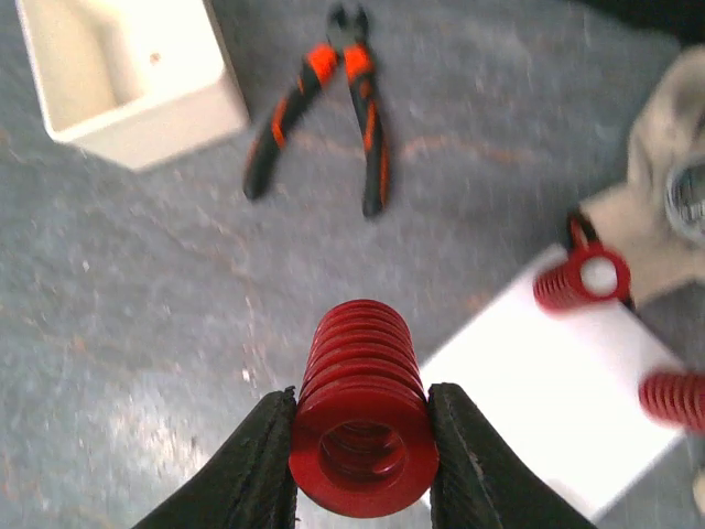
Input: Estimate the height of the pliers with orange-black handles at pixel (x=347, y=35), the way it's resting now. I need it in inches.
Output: 0.8 inches
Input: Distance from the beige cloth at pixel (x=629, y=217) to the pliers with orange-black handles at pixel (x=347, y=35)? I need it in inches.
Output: 8.5 inches
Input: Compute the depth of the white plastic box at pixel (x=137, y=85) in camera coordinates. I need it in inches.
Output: 12.5 inches
